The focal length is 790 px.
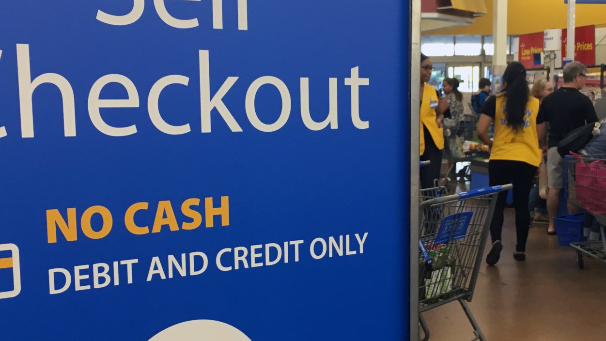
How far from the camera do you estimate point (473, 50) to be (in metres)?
24.7

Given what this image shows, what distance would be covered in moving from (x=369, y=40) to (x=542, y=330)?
10.7ft

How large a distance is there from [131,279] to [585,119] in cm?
602

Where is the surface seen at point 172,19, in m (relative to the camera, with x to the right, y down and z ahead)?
(-0.22, -0.26, 1.38)

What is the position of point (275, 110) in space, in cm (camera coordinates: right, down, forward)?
(-5, -11, 147)

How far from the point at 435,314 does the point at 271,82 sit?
3.63m

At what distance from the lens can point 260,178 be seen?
57.9 inches

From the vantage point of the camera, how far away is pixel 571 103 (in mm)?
6659

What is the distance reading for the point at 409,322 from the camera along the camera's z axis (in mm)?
1632

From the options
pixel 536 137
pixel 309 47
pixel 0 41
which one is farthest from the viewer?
pixel 536 137

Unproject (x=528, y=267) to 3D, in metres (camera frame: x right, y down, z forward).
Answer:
(1.72, 0.74, 5.96)

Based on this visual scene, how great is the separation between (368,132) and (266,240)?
0.29 meters

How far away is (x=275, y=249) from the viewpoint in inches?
59.1

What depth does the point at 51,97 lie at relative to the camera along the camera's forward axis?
4.25 ft

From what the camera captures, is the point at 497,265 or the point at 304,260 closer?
the point at 304,260

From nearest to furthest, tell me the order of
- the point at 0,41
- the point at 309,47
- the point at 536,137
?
the point at 0,41
the point at 309,47
the point at 536,137

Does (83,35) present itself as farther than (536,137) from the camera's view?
No

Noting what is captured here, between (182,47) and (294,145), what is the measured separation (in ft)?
0.89

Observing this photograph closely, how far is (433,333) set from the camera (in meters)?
4.37

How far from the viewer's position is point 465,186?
1122cm

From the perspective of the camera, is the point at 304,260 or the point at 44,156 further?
the point at 304,260

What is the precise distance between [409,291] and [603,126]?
5.34 metres

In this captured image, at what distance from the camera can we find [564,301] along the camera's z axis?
4.96 meters
